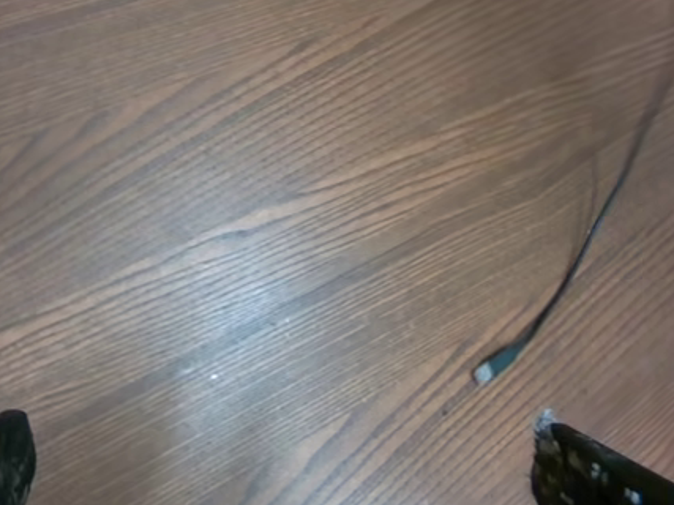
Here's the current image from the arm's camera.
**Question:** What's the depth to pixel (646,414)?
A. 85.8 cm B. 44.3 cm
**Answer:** B.

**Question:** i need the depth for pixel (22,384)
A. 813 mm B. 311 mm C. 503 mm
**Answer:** B.

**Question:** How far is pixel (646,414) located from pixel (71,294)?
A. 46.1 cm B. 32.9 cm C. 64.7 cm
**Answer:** A.

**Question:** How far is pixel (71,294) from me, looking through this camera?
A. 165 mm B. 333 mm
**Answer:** B.

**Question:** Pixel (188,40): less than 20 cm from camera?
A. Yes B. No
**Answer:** B.

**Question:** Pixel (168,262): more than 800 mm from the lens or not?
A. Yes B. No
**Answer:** B.

